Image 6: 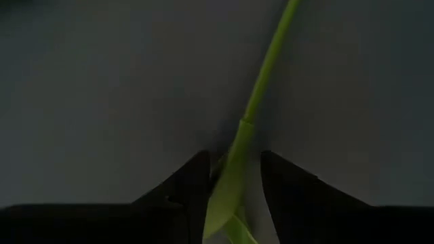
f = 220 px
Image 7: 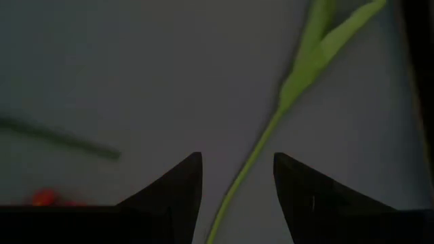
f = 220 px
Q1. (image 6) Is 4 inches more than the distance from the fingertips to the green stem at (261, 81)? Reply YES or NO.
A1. YES

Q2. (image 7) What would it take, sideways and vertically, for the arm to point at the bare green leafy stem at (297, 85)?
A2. Right 2 inches and up 1 inch

